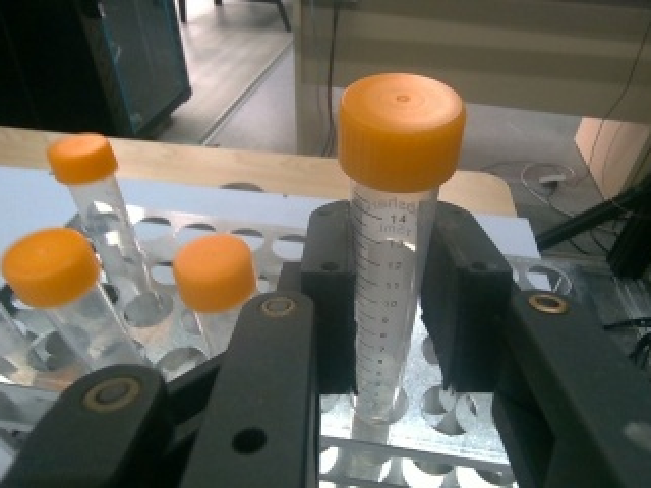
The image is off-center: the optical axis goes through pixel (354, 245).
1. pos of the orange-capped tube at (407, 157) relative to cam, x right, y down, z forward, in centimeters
(0.8, -1.4, 6.9)
